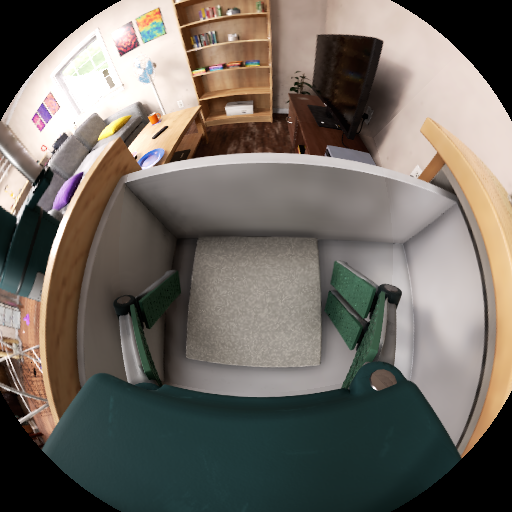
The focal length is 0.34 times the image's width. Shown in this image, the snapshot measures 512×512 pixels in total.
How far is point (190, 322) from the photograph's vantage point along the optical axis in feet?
0.582

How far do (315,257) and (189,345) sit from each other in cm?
17.7

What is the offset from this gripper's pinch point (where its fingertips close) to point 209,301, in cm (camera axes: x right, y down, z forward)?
(-5.1, 1.9, 1.2)

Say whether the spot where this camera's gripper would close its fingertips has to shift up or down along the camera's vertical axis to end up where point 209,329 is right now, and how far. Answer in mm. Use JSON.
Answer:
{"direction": "down", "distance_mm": 49}

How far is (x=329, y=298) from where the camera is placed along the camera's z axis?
17.2 cm

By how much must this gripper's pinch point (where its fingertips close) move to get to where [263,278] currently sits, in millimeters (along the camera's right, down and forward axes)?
(9, -6, 18)

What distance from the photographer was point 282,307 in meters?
0.179

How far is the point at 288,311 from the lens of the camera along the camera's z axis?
0.580 ft

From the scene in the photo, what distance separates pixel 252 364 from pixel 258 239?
142 millimetres

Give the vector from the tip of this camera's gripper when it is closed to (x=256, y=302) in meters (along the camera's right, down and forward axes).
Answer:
(0.002, 0.019, 0.009)

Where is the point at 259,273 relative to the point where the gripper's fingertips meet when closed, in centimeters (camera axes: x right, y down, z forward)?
(0.5, -1.2, 2.0)

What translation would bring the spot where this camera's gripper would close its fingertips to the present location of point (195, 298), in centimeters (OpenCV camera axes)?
(-6.8, 1.7, 1.4)

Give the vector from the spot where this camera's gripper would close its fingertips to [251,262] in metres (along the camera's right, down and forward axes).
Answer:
(-0.004, -0.024, 0.025)

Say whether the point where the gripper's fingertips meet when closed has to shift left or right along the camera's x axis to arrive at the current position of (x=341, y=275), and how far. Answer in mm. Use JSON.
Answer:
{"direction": "right", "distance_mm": 82}

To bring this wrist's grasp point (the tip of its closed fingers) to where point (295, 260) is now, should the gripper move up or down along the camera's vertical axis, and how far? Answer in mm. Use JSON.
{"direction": "up", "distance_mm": 26}

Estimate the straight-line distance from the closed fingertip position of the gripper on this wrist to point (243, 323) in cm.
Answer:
4.2

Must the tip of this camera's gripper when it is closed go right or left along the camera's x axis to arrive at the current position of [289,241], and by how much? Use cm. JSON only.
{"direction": "right", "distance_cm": 4.1}

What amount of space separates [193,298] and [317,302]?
13.9 cm

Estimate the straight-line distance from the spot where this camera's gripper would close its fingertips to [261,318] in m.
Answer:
0.035

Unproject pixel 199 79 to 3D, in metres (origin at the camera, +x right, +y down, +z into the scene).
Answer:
(-0.620, -1.938, 1.133)
